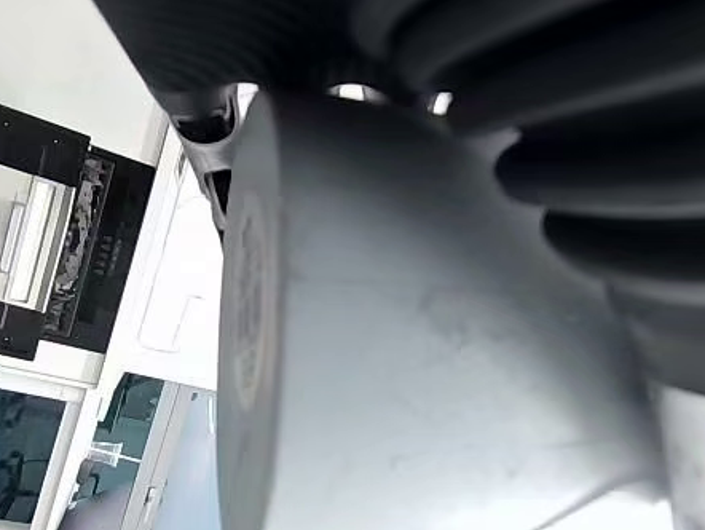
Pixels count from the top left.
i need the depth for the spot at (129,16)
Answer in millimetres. It's roughly 73 mm from the lens.
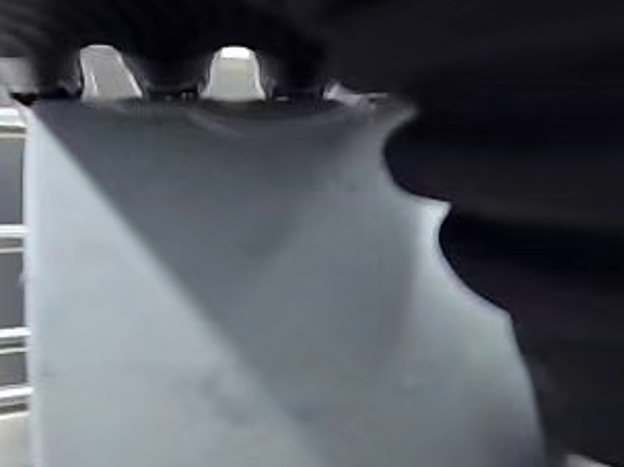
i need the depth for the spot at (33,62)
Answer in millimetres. It's roughly 88 mm from the lens.
